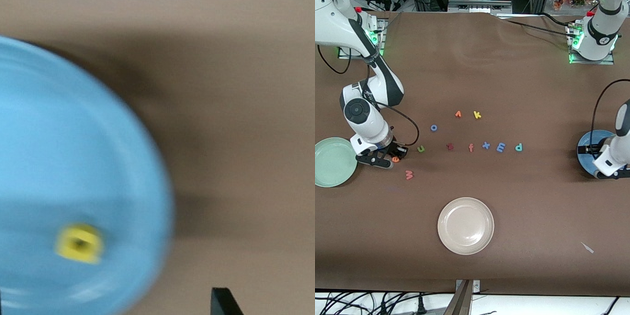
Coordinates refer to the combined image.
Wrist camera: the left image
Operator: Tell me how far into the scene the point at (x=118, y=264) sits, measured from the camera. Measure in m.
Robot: Close to 0.224 meters.
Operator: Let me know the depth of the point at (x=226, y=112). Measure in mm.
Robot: 201 millimeters.
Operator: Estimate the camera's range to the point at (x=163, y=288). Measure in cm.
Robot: It's 25.3 centimeters away.
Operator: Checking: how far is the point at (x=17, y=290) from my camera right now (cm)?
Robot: I'd say 23.6 centimeters.
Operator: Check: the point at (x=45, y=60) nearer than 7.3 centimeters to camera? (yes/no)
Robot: no
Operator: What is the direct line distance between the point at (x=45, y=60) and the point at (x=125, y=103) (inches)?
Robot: Close to 1.9 inches.
